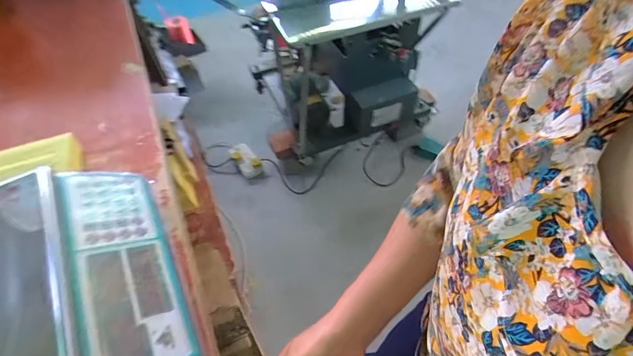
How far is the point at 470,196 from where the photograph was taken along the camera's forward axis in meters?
0.254

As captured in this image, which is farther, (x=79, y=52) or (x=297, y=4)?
(x=297, y=4)

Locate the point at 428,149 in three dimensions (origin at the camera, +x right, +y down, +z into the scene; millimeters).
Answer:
(543, -141, 1704)

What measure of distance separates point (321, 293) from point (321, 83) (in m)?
0.899

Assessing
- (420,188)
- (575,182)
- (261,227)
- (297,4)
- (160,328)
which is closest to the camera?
(575,182)

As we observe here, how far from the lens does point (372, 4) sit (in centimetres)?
207.0

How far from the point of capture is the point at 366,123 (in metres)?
1.470

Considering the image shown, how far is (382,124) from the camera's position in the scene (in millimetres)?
1453

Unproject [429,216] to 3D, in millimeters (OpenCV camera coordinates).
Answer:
(130, 44, 402)

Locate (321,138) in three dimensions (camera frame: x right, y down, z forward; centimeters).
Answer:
(2.0, -15.4, 137.3)

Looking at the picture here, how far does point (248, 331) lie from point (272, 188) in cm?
76.3

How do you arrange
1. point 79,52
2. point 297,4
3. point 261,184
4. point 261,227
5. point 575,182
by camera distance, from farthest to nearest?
1. point 261,184
2. point 261,227
3. point 297,4
4. point 79,52
5. point 575,182

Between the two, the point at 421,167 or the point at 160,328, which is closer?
the point at 160,328

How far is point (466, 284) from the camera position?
0.239 metres

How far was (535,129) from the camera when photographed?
0.687ft

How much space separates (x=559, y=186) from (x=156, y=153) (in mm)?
561

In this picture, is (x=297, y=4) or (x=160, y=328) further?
(x=297, y=4)

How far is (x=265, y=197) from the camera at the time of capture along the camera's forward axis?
61.10 inches

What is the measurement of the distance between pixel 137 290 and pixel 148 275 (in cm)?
2.2

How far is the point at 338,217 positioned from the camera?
150.3 cm

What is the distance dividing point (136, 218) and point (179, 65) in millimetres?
1669

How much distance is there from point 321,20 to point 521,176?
1.401m

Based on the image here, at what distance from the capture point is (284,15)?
1288mm
